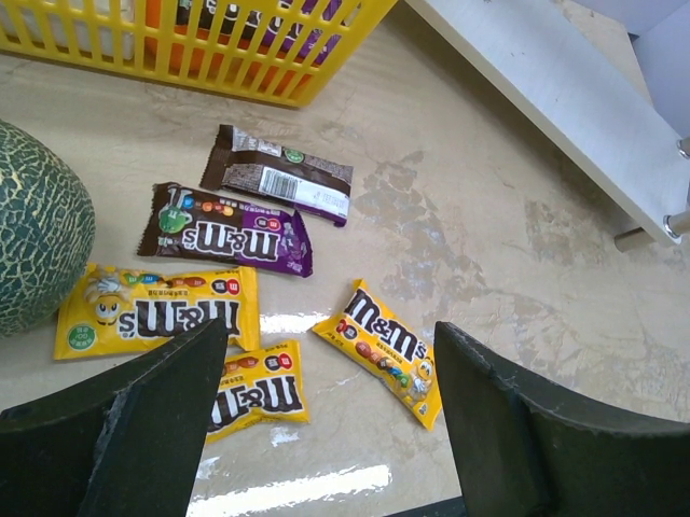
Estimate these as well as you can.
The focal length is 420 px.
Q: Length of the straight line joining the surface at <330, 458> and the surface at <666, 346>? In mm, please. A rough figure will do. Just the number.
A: 483
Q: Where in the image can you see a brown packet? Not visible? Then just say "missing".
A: <278, 173>
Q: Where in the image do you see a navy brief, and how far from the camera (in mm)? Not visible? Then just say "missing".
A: missing
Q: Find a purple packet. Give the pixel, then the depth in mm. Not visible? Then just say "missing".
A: <228, 228>, 321 mm
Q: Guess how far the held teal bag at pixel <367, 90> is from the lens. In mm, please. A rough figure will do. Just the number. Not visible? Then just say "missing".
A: missing
